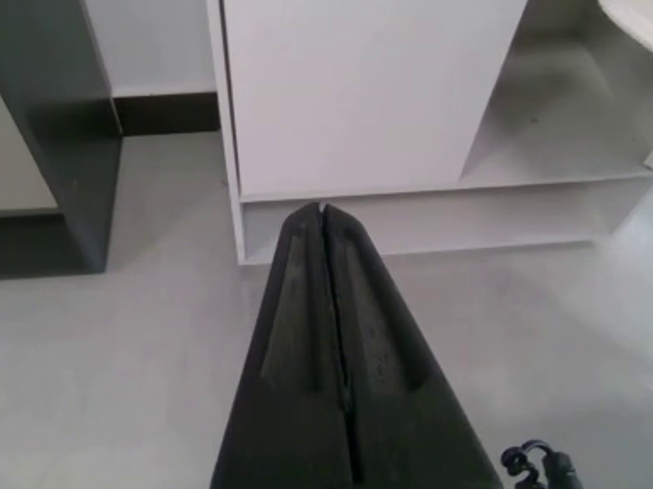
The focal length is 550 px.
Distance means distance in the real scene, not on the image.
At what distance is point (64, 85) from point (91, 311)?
0.856 ft

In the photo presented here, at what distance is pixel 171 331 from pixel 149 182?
0.234 m

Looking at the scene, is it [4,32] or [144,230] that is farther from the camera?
[144,230]

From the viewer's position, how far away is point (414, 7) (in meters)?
0.425

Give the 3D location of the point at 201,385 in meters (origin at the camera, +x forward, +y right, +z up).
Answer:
(0.605, -0.140, -0.156)

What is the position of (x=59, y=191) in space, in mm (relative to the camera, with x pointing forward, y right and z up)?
(534, -268, 53)

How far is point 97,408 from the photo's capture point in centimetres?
57.9

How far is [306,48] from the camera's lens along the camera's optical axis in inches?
17.30

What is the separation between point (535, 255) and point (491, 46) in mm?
356

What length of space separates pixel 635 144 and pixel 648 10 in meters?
0.309

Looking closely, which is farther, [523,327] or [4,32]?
[523,327]

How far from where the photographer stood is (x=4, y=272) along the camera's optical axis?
633 millimetres

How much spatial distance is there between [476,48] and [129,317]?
0.469m

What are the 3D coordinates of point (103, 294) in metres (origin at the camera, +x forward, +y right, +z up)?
(0.656, -0.273, -0.061)

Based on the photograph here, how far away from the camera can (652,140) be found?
24.38 inches

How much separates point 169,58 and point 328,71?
36.0 centimetres

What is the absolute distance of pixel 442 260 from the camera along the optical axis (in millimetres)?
728

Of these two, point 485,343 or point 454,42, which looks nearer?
point 454,42

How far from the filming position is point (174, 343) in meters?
0.630

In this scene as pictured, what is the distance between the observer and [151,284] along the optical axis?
0.670 meters

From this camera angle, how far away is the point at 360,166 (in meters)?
0.565
